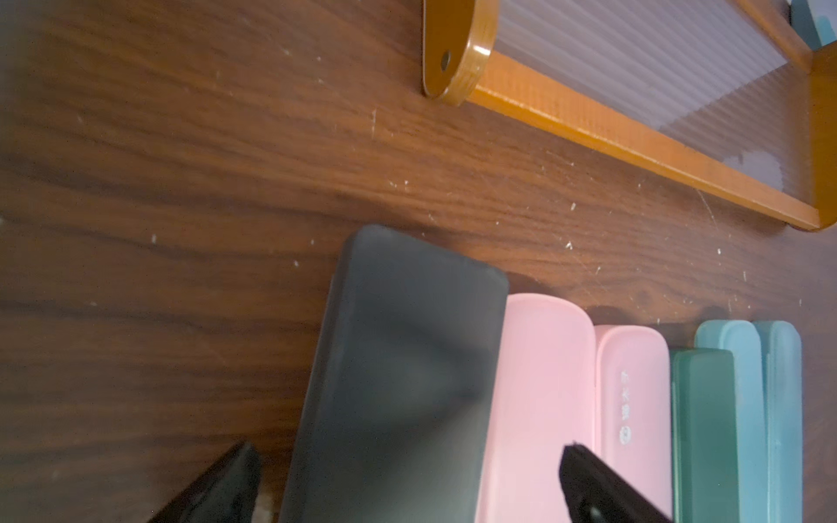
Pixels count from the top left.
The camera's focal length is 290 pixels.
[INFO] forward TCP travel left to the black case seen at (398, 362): 1.8 centimetres
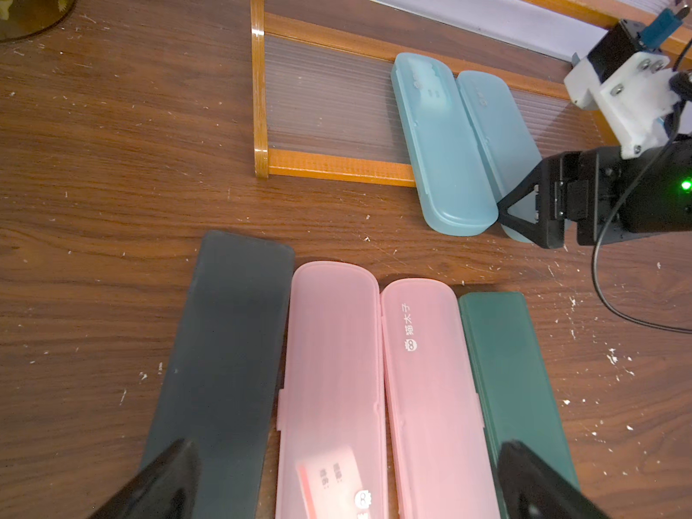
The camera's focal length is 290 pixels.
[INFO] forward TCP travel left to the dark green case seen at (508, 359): 13.7 centimetres
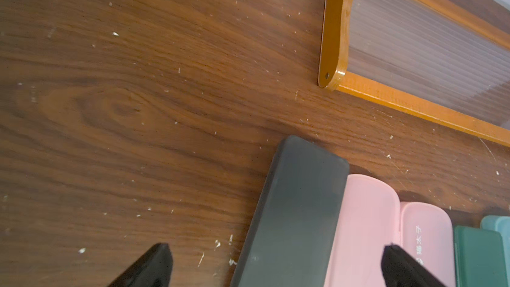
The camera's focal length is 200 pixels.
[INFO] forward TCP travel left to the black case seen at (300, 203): 6.6 centimetres
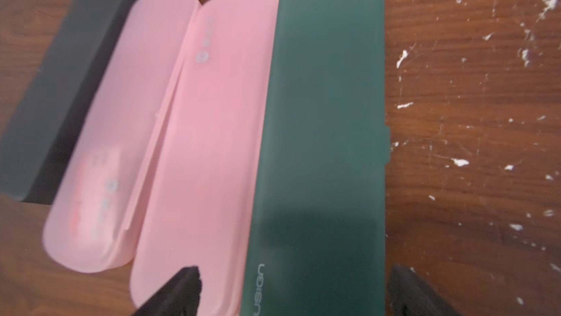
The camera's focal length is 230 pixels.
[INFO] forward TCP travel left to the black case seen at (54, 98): 13.6 centimetres
